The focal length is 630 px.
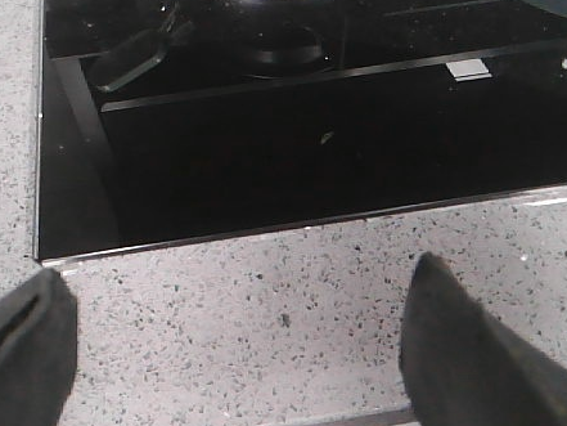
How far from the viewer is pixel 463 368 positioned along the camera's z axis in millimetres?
97

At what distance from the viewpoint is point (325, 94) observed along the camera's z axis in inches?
13.31

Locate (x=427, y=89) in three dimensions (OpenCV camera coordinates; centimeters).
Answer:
(7.7, -6.6, 34.0)

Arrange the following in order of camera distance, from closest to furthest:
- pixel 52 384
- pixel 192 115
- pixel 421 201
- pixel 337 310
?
pixel 52 384
pixel 337 310
pixel 421 201
pixel 192 115

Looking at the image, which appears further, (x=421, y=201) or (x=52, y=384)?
(x=421, y=201)

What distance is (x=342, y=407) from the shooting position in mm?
262

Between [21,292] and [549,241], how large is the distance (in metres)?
0.260

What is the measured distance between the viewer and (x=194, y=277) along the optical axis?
0.944 ft

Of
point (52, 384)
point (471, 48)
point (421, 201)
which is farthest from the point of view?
point (471, 48)

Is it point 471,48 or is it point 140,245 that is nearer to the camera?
point 140,245

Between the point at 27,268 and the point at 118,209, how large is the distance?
0.049 meters

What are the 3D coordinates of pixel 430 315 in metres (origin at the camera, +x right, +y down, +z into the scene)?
(0.025, 0.017, 0.109)

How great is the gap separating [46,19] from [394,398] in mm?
283

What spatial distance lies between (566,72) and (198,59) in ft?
0.657

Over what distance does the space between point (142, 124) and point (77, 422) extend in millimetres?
149

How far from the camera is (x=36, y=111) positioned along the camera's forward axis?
13.11 inches

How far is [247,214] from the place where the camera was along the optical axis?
302 mm

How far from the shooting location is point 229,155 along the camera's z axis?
1.046 ft

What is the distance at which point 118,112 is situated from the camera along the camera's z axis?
0.331m

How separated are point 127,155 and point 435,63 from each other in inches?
6.86

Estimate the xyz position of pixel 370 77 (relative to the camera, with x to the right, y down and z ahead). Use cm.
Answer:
(4.8, -7.4, 34.4)

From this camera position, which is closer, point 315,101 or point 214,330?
point 214,330

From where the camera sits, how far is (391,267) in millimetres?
292
